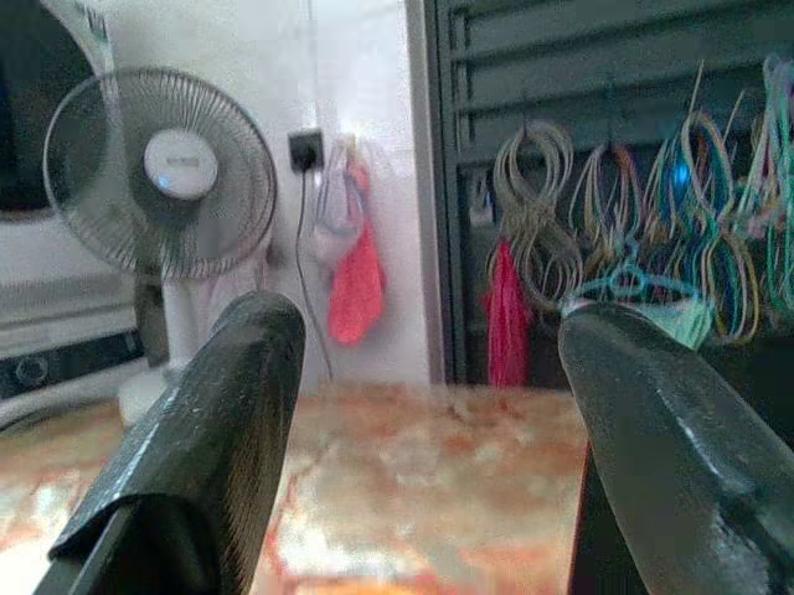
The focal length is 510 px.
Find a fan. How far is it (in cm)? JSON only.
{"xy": [158, 174], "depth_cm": 75.3}
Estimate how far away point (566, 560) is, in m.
0.409
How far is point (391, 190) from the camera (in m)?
1.057
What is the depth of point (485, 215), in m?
1.041
